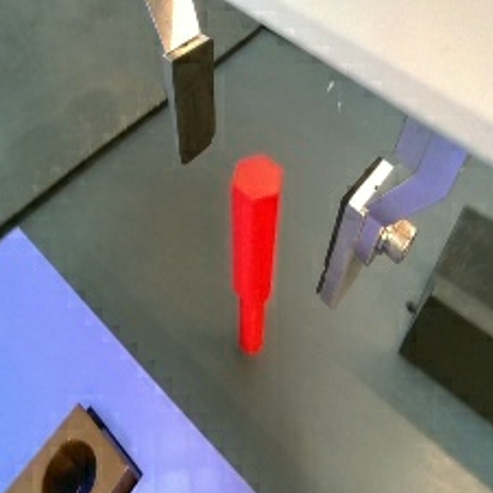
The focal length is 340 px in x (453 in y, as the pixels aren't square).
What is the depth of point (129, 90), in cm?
32.2
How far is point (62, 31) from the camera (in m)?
0.287
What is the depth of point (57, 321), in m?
0.163
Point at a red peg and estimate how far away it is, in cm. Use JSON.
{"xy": [256, 182], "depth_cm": 14.0}
